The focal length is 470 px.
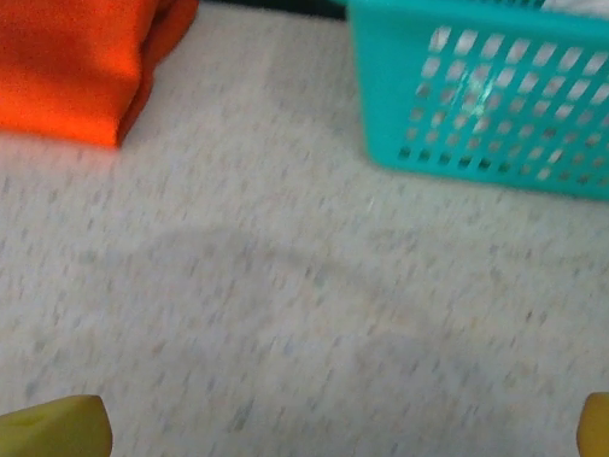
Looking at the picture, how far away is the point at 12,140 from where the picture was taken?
0.867 ft

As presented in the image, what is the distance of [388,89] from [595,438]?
0.17m

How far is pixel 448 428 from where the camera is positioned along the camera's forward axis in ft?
0.54

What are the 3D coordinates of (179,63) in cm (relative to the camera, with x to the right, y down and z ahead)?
(-8.6, -11.4, 33.5)

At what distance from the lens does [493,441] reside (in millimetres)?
161

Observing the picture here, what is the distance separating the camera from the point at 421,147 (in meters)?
0.24

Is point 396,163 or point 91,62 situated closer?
point 396,163

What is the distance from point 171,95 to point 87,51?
51 millimetres

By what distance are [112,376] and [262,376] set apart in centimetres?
5.3

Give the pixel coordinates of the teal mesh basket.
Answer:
(515, 89)

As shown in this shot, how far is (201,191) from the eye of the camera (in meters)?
0.24

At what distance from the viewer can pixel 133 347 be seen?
0.18 m

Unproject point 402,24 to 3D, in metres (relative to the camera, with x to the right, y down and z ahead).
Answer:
(0.038, -0.079, 0.184)

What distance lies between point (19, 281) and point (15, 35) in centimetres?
16.3

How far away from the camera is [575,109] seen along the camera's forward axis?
0.20m

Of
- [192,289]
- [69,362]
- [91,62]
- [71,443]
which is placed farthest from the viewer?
[91,62]

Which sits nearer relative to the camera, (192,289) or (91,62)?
(192,289)

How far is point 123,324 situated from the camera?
18.8 centimetres
